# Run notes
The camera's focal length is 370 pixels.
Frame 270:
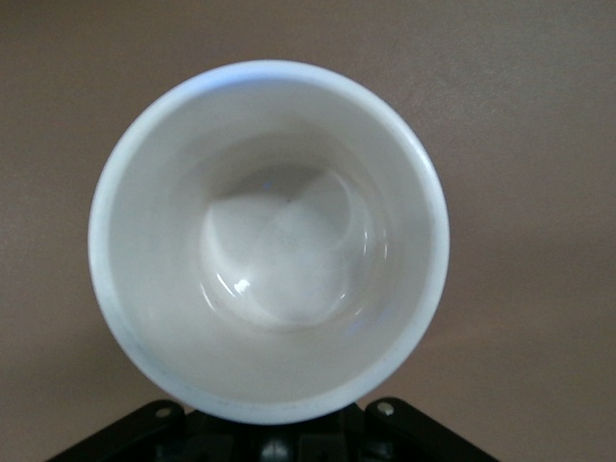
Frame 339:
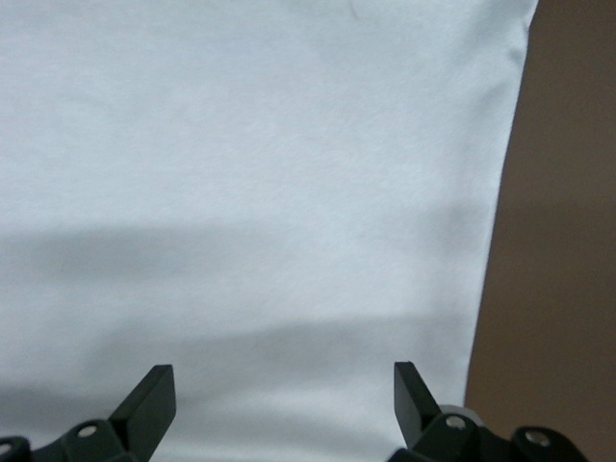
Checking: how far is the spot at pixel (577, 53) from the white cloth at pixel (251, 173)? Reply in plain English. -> 22.9 centimetres or so.
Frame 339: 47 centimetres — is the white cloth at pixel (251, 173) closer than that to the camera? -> Yes
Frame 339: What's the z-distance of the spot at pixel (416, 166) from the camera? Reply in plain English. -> Roughly 23.1 centimetres.
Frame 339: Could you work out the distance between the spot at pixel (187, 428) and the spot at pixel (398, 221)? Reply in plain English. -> Around 18.0 centimetres, point to point.
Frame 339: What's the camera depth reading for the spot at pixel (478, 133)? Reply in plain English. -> Around 23.5 centimetres.
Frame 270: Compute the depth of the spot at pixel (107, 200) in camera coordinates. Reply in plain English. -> The depth is 9.6 centimetres.
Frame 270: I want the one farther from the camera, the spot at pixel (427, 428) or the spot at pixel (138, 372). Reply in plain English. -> The spot at pixel (138, 372) is more distant.
